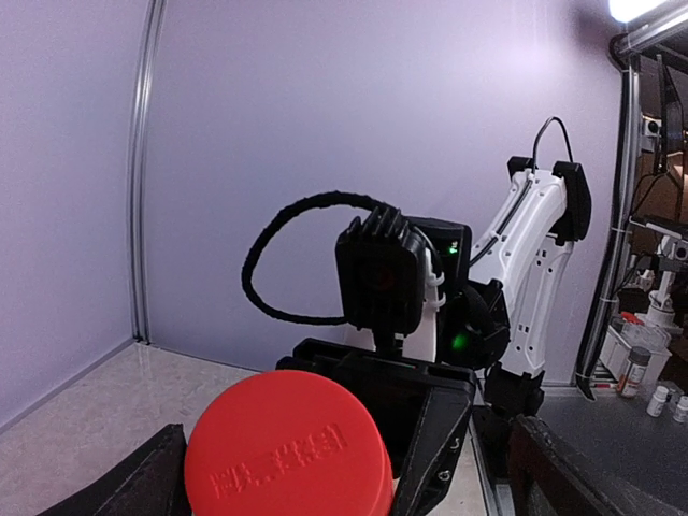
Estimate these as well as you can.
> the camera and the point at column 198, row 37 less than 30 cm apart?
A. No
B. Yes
A
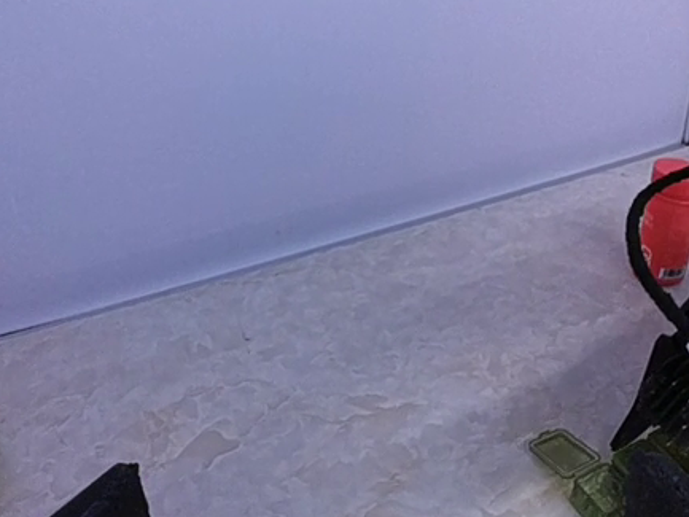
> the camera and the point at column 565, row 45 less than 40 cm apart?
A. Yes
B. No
B
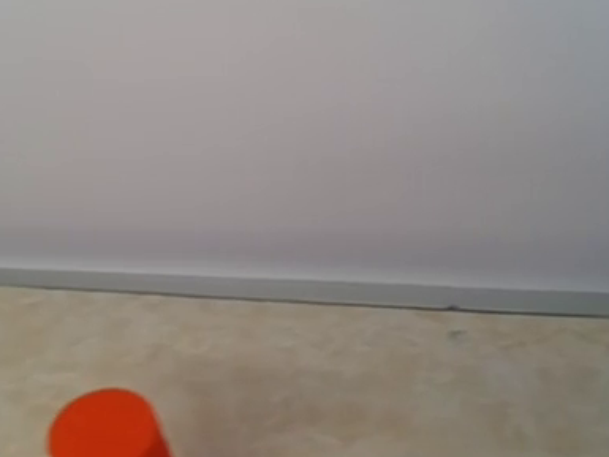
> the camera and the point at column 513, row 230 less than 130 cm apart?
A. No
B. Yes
B
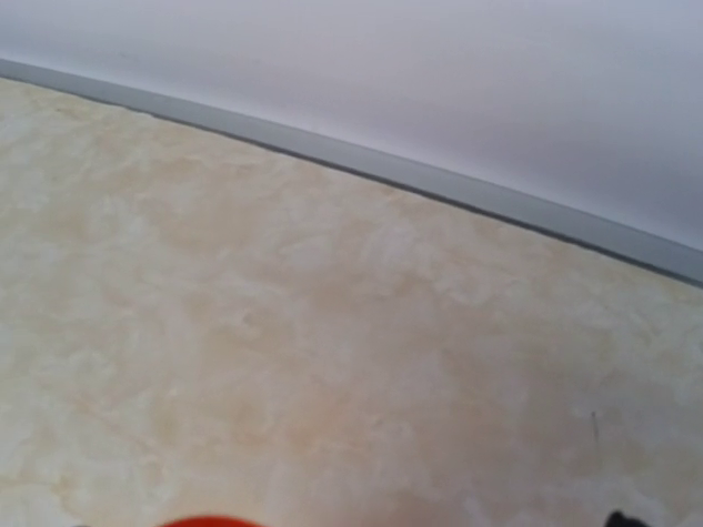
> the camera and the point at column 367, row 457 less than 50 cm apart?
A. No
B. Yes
B
